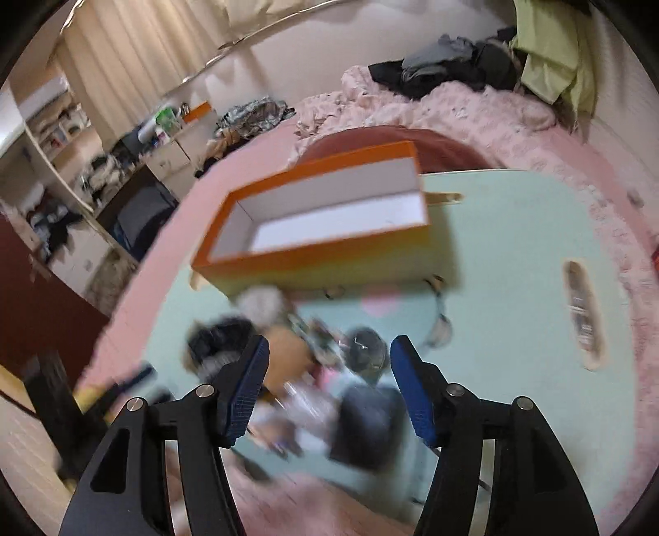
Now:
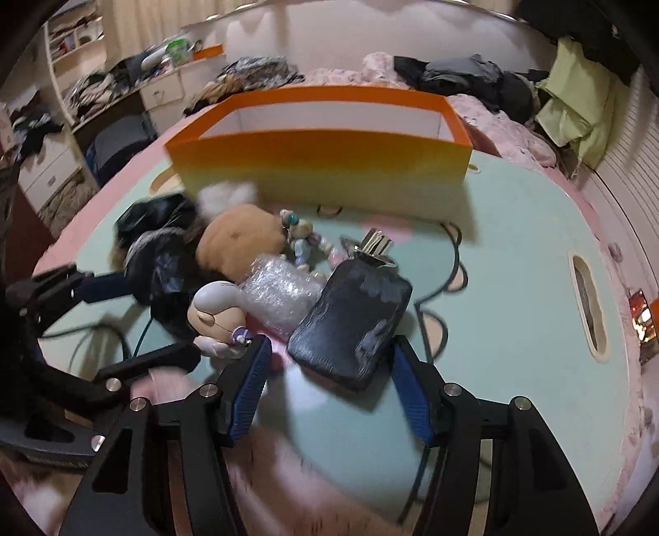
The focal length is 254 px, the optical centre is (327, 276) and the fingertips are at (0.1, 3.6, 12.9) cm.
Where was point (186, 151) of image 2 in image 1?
[212, 268]
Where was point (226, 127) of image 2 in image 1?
[236, 222]
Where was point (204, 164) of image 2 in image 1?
[230, 275]
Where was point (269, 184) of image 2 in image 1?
[284, 280]
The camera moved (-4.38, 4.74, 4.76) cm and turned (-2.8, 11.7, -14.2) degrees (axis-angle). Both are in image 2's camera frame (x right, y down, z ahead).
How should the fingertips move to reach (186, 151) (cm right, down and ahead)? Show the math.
Same point in image 1: (212, 268)
Lens distortion: too large to triangulate
Estimated depth: about 16.5 cm
Right of the camera: about -11.5 cm
Down from the camera: about -10.2 cm
Offset = (right, down, depth) - fingertips = (-11.5, -10.2, 16.5) - (0.1, 3.6, 12.9) = (-11.6, -13.8, 3.6) cm
Would the fingertips close on that exact spot? no
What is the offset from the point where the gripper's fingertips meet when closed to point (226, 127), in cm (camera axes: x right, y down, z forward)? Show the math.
Same point in image 1: (236, 222)
Lens distortion: too large to triangulate
Estimated depth: about 23.8 cm
Right of the camera: about -11.6 cm
Down from the camera: about -17.1 cm
Offset = (right, down, depth) - fingertips = (-11.6, -17.1, 23.8) - (0.1, 3.6, 12.9) = (-11.7, -20.7, 10.9) cm
Would the fingertips close on that exact spot? no
